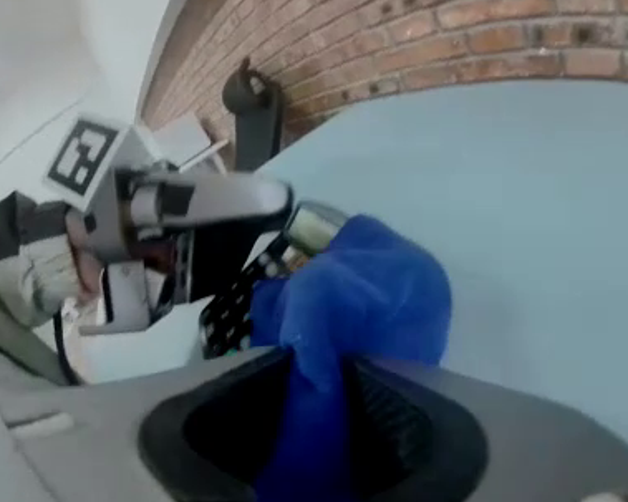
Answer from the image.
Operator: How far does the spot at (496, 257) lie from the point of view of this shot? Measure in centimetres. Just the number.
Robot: 16.4
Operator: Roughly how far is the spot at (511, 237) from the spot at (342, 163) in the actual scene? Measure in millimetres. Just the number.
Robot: 281
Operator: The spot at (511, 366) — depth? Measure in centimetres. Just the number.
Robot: 11.5
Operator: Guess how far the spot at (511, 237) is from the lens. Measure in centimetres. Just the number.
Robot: 16.8
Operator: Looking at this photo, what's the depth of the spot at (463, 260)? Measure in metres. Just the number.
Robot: 0.176
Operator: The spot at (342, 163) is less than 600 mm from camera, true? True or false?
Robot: true
